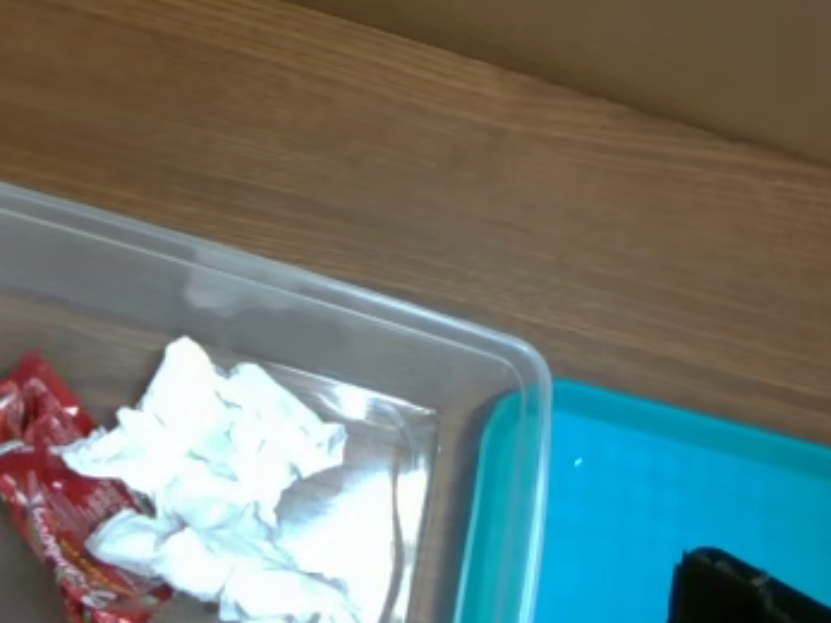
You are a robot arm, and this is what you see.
lateral correction for the crumpled napkin seen at (228, 478) (mm; use signs: + is right) = -35
sideways move to the red wrapper seen at (51, 516) (mm; count right as positive) = -107
end effector to the crumpled napkin seen at (228, 478) axial (mm) = 226
